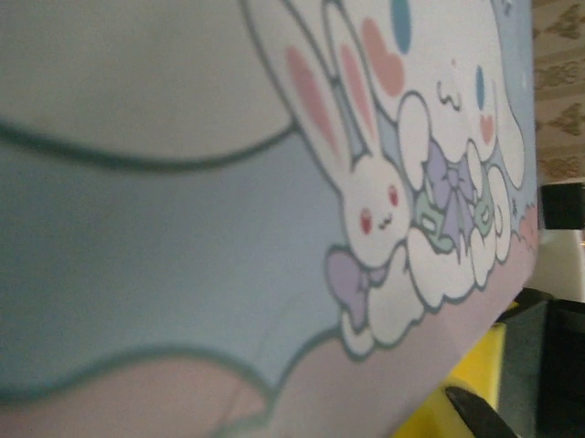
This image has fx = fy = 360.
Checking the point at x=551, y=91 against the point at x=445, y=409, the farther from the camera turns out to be the point at x=551, y=91.
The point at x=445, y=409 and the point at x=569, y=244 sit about 16.5 centimetres from each other.
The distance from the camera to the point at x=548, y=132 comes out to 55.3 centimetres.
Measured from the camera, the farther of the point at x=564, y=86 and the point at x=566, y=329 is the point at x=564, y=86.
